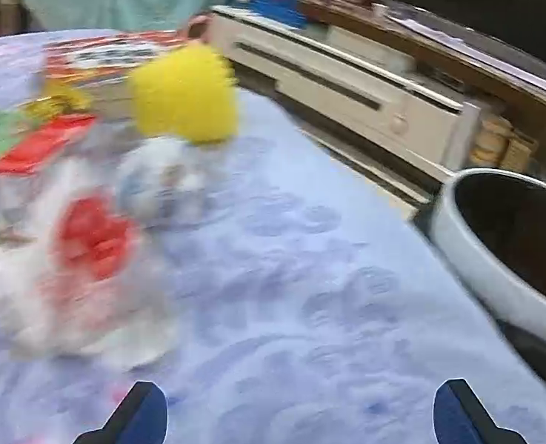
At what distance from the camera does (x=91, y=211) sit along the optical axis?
0.558ft

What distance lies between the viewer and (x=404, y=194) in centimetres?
134.7

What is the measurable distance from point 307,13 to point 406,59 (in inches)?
16.08

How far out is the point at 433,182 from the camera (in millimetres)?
1351

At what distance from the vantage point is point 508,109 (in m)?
1.214

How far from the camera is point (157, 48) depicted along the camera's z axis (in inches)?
18.73

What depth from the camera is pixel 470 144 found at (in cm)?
125.4

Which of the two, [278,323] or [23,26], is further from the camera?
[23,26]

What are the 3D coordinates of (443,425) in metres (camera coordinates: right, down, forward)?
(0.043, 0.050, 0.100)

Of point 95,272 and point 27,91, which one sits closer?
point 95,272

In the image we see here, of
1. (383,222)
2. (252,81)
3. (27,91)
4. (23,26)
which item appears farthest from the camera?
(23,26)

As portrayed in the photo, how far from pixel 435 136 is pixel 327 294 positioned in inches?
46.32

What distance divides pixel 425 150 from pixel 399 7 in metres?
0.527

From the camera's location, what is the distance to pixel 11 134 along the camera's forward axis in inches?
10.32

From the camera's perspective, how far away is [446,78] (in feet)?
4.400

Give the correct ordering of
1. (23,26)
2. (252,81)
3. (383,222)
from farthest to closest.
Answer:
(23,26) > (252,81) > (383,222)

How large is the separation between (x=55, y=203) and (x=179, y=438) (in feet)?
0.345

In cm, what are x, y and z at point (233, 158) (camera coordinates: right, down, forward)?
(-3.0, -4.9, 34.6)

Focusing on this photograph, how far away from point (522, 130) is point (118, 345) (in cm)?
134.6

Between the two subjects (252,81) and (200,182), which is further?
(252,81)

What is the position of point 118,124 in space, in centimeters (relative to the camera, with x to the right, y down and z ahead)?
(-13.2, -8.5, 37.1)

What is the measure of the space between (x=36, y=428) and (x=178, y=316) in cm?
8.7
